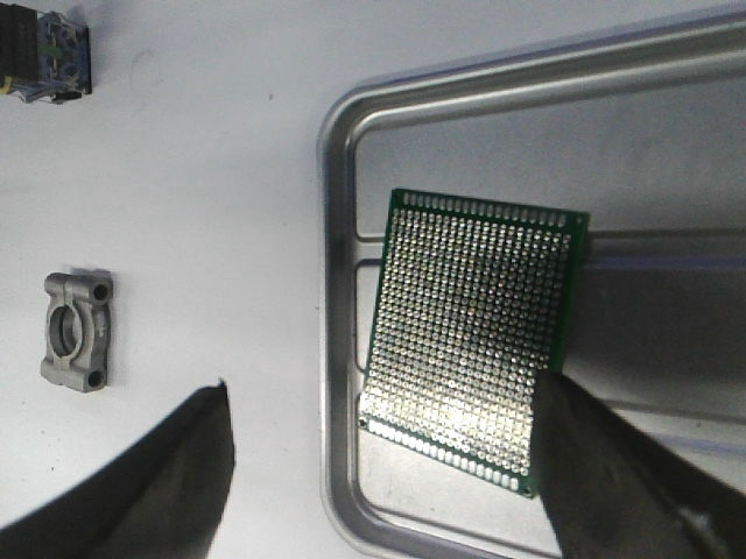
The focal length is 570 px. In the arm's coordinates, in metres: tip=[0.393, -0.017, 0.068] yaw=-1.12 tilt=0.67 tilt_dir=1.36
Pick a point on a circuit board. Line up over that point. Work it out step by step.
Circuit board: at (478, 280)
Where the gripper would land: (491, 379)
Offset right in the image ≈ -0.003 m
Offset up in the image ≈ 0.029 m
Image right, in the arm's axes = (cos(yaw), sin(yaw)) = (cos(-1.12), sin(-1.12)) = (0.436, -0.900)
Image up, in the arm's axes = (-sin(yaw), cos(yaw)) = (0.900, 0.436)
Move = offset right * image right + offset up * image up = -0.003 * (0.436, -0.900) + 0.029 * (0.900, 0.436) = (0.025, 0.015) m
Goal = tip + move = (0.393, -0.017) + (0.025, 0.015) = (0.418, -0.002) m
Length of the move = sqrt(0.025^2 + 0.015^2) = 0.029 m
Lined up to begin with (within 0.02 m)? 0.029 >= 0.02, so no
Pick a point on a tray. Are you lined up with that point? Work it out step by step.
Tray: at (623, 128)
Where the gripper would land: (491, 379)
Offset right in the image ≈ 0.038 m
Offset up in the image ≈ 0.066 m
Image right, in the arm's axes = (cos(yaw), sin(yaw)) = (cos(-1.12), sin(-1.12)) = (0.436, -0.900)
Image up, in the arm's axes = (-sin(yaw), cos(yaw)) = (0.900, 0.436)
Move = offset right * image right + offset up * image up = 0.038 * (0.436, -0.900) + 0.066 * (0.900, 0.436) = (0.076, -0.005) m
Goal = tip + move = (0.393, -0.017) + (0.076, -0.005) = (0.469, -0.022) m
Length of the move = sqrt(0.076^2 + (-0.005)^2) = 0.076 m
Lined up (within 0.02 m)? 0.076 >= 0.02, so no
